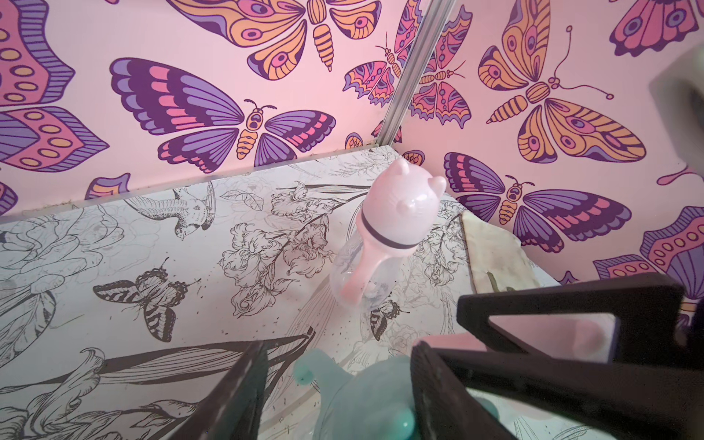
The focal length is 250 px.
<question>Tell me the distance from the viewpoint to the surface at (392, 345).
[A] 2.8 centimetres [B] 13.7 centimetres [C] 6.3 centimetres [D] 30.1 centimetres</question>
<answer>[D]</answer>
<question>What is the direct line distance between the surface at (453, 43) and the surface at (414, 80)?
[A] 18.2 centimetres [B] 3.3 centimetres [C] 5.8 centimetres [D] 10.3 centimetres</question>
<answer>[D]</answer>
<question>What depth does the camera see the surface at (321, 148) at?
[A] 515.5 centimetres [B] 249.2 centimetres [C] 58.2 centimetres [D] 120.5 centimetres</question>
<answer>[C]</answer>
<question>How far away from the viewer does the surface at (289, 268) sit?
[A] 33.3 centimetres [B] 67.8 centimetres</question>
<answer>[A]</answer>
<question>Which one is less deep in the scene, the surface at (501, 163) or the surface at (414, 80)?
[A] the surface at (414, 80) [B] the surface at (501, 163)</question>
<answer>[B]</answer>
<question>How much distance separates the camera from the surface at (292, 277)?
[A] 32.5 centimetres [B] 20.6 centimetres</question>
<answer>[A]</answer>
